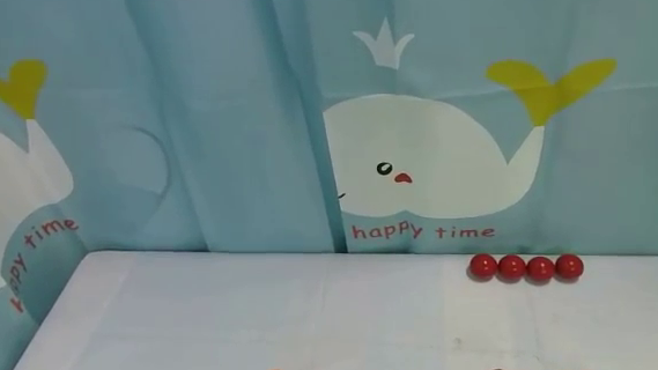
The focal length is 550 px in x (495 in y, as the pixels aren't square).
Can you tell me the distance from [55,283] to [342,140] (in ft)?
1.526

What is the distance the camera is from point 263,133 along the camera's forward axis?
0.596 m

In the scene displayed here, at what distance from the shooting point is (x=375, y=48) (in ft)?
1.590

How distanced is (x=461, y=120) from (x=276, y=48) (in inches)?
7.68

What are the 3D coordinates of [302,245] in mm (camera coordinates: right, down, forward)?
(-34, 91, 744)

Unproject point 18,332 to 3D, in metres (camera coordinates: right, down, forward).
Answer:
(-0.356, 0.189, 0.656)

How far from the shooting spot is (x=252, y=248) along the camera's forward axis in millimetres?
762

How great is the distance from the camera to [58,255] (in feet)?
2.529

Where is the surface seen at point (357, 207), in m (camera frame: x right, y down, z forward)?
(0.035, 0.031, 0.668)

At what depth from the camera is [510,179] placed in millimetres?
609

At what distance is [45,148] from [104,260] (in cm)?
19.9

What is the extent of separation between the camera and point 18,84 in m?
0.594

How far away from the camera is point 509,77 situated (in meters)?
0.502

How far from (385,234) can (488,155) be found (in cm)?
19.6

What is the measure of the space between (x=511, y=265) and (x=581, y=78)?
280 millimetres

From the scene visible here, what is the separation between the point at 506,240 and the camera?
69.8 centimetres

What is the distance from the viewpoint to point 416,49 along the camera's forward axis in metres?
0.481
